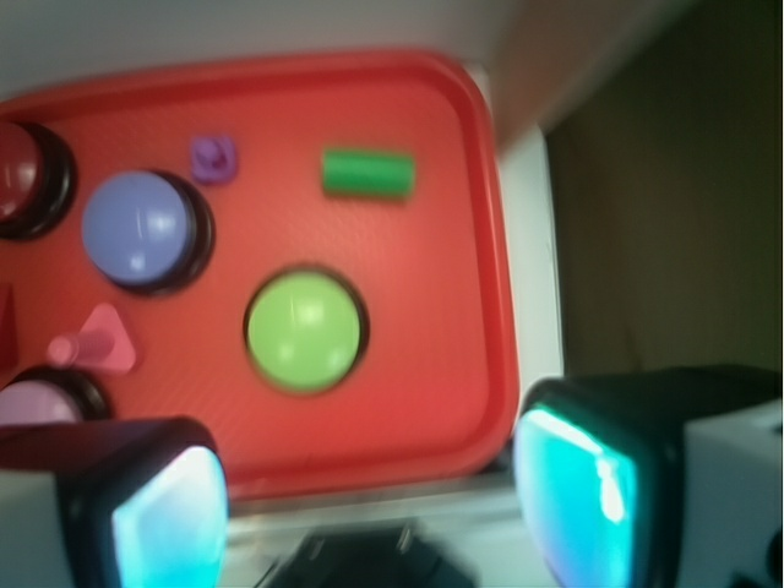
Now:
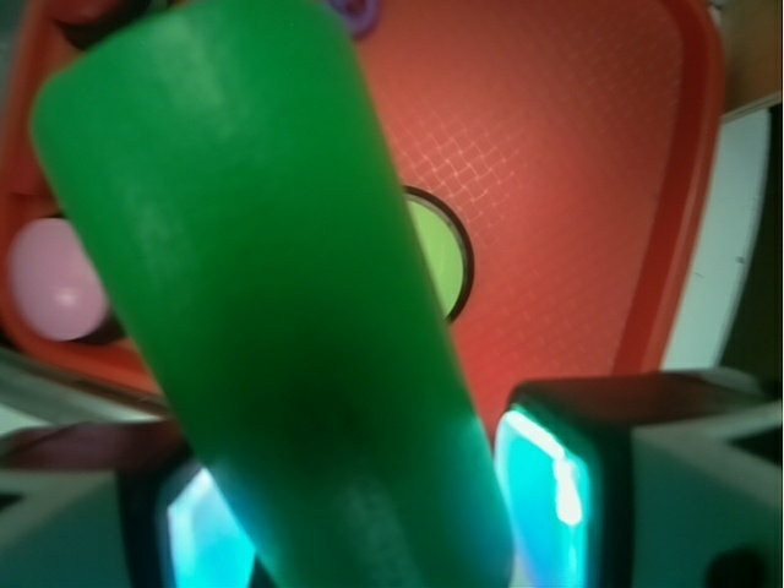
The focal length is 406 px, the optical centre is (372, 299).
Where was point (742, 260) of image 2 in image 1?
[551, 244]
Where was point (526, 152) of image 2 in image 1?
[373, 225]
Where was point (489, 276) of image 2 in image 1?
[378, 318]
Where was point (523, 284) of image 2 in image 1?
[404, 316]
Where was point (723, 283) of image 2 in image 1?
[543, 265]
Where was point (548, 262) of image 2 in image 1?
[415, 295]
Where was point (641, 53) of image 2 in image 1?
[428, 131]
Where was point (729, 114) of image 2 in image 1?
[502, 151]
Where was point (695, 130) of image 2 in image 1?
[480, 173]
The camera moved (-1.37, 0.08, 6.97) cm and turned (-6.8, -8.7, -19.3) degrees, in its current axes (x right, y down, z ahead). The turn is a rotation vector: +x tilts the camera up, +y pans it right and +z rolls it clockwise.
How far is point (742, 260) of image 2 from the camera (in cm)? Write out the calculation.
Same point in image 1: (551, 244)
Lens distortion: too large to triangulate
Depth ≈ 20.8 cm
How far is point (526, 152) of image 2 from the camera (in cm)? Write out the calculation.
Same point in image 1: (373, 225)
Lens distortion: small
With the camera's turn undone = (373, 225) rotated by (6.8, 8.7, 19.3) degrees = (469, 188)
Disparity in x = 469 - 526 = -57 px
Pixels from centre = 469 - 372 = 97 px
Depth = (focal length * move right - pixels from centre * move ahead) / disparity = (406 * (-1.37) - 97 * 6.97) / (-57) = (-556.22 - 676.09) / (-57) = -1232.31 / (-57) = 21.6 cm
